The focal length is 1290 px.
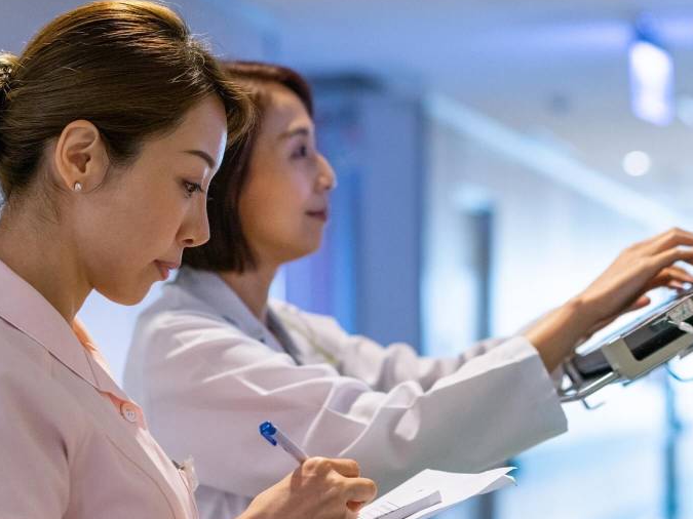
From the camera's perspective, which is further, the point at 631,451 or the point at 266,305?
the point at 631,451

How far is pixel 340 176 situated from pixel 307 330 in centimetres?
488

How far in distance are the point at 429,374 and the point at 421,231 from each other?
4.85 meters

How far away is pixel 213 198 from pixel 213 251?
9cm

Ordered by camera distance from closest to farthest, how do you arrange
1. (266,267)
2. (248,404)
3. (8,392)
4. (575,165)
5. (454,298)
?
(8,392) → (248,404) → (266,267) → (454,298) → (575,165)

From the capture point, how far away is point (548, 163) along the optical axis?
34.7 ft

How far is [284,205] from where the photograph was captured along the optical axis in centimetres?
209

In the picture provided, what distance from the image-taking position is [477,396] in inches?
67.3

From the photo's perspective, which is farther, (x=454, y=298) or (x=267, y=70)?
(x=454, y=298)

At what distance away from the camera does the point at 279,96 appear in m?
2.14

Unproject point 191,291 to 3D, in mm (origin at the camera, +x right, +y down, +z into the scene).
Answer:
(-239, 50, 1985)

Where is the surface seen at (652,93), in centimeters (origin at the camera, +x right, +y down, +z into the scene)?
(129, -70, 538)

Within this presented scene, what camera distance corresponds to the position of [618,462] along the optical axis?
1351 cm

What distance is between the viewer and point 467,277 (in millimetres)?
8686

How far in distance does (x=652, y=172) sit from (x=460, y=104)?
12.6 feet

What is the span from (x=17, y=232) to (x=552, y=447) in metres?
9.61

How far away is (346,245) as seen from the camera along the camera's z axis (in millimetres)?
7055

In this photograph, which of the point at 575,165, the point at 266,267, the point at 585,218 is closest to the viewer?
the point at 266,267

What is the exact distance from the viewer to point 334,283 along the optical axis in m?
7.02

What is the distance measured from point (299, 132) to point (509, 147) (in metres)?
7.51

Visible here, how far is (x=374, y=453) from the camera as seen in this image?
1696 millimetres

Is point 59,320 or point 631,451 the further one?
point 631,451

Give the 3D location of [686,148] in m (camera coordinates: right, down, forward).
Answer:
(2.57, -0.84, 9.67)
